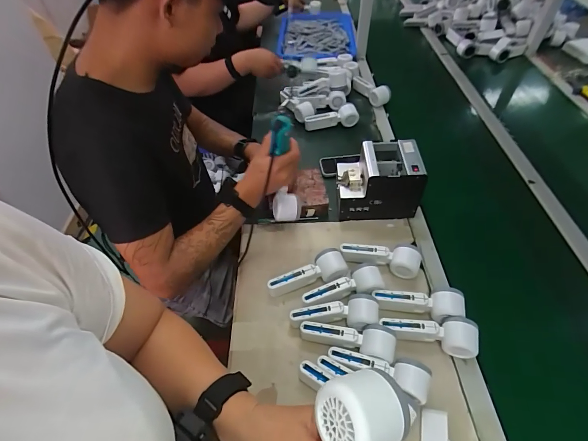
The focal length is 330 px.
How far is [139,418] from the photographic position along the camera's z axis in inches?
8.95

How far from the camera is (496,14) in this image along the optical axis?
1209mm

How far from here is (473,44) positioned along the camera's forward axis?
1196 millimetres

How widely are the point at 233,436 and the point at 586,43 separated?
1.607 m

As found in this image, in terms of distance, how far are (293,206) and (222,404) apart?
18.37 inches

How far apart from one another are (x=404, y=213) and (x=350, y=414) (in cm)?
59.0

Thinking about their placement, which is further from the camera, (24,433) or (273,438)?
(273,438)

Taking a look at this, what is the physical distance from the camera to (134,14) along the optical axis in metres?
0.479

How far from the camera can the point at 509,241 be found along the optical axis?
0.815m

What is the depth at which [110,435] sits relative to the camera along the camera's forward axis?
207 millimetres

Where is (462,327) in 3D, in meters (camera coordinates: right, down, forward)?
(0.290, 0.185, 0.561)

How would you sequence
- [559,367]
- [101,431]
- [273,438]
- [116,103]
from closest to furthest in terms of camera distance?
1. [101,431]
2. [273,438]
3. [116,103]
4. [559,367]

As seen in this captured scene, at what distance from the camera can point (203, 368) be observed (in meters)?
0.347

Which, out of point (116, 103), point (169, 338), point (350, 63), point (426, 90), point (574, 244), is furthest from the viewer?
point (426, 90)

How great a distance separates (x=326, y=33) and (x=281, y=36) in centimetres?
18.9

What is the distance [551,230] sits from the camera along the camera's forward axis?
2.559ft

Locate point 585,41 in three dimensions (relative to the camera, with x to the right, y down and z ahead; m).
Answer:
(1.020, -0.626, 1.143)

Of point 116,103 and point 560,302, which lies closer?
point 116,103

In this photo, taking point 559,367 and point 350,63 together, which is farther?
point 350,63

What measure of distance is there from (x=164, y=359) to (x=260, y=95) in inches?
33.49

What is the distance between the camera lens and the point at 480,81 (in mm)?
1254

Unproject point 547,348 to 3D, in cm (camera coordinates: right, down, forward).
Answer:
(53.1, 26.9, 68.4)

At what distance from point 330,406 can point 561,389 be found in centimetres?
65.2
